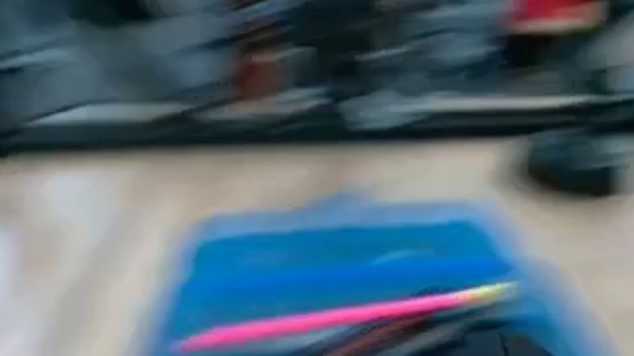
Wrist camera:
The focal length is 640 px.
<question>Can you estimate how far the box @ (345, 335) is from the spot at pixel (432, 323)? Roughly is fine. Reply in plain English.</question>
<answer>Best guess: 5 cm.</answer>
<question>which of the spot at pixel (424, 270) and the spot at pixel (353, 148) does the camera see from farther away
Reply in plain English.</question>
<answer>That's the spot at pixel (353, 148).</answer>
<question>the camera and the box @ (345, 335) more than 53 cm apart? Write 1 for yes and 0 for no.</question>
<answer>0</answer>
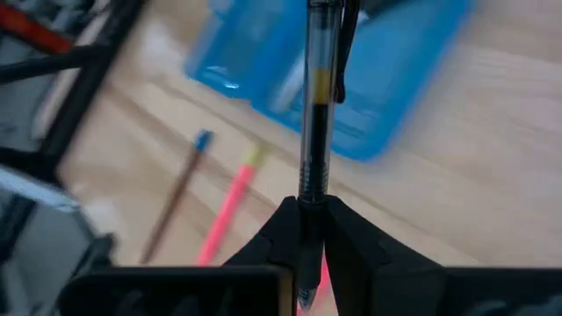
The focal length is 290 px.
<question>Can you estimate how far the black pen @ (316, 105) is from the spot at pixel (176, 182)? Roughly is fine. Reply in plain English.</question>
<answer>Best guess: 29 cm.</answer>
<question>which of the spot at pixel (121, 13) and the spot at pixel (180, 62) does the camera see from farther away
Reply in plain English.</question>
<answer>That's the spot at pixel (121, 13).</answer>
<question>the camera and the black pen @ (316, 105) more than 20 cm apart? Write 1 for yes and 0 for no.</question>
<answer>0</answer>
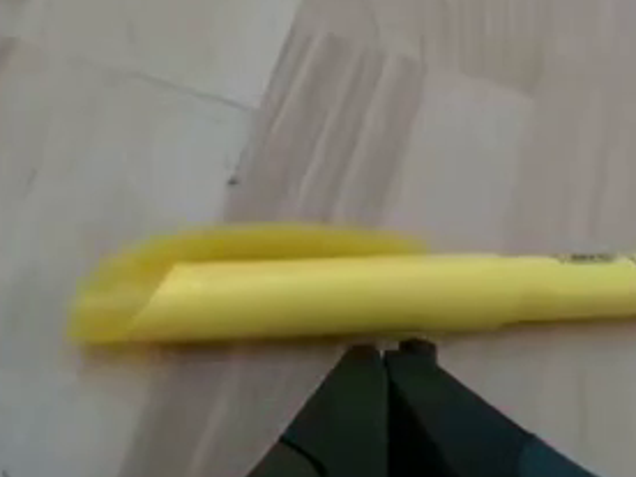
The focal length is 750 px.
<question>Can you estimate how far the yellow highlighter @ (482, 289) is from the spot at pixel (17, 445)? Roughly is fine. Reply in plain English.</question>
<answer>Best guess: 7 cm.</answer>
<question>which of the yellow highlighter @ (482, 289) and the spot at pixel (197, 14) does the camera see from farther away
Reply in plain English.</question>
<answer>That's the spot at pixel (197, 14).</answer>
<question>the camera and the spot at pixel (150, 10) more than 5 cm apart? Write 1 for yes and 0 for no.</question>
<answer>1</answer>
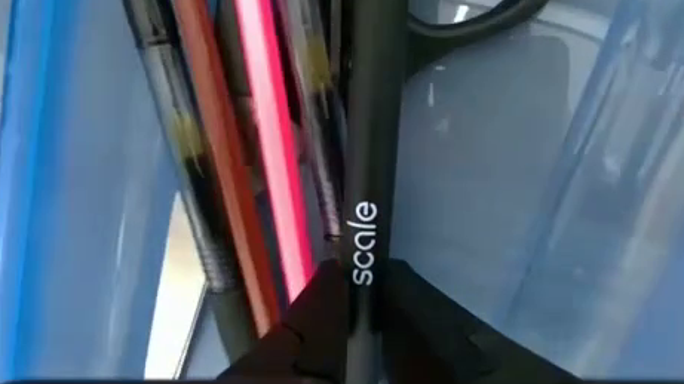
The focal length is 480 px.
<question>Can you estimate how far the slim black pen @ (367, 106) is from the pink pen @ (267, 122)? Roughly is fine. Reply in plain English.</question>
<answer>Best guess: 2 cm.</answer>
<question>which of the spot at pixel (18, 315) and the pink pen @ (267, 122) does the camera see from farther away
Reply in plain English.</question>
<answer>That's the spot at pixel (18, 315).</answer>
<question>the camera and the spot at pixel (545, 140) more than 4.9 cm apart? Write 1 for yes and 0 for no.</question>
<answer>1</answer>
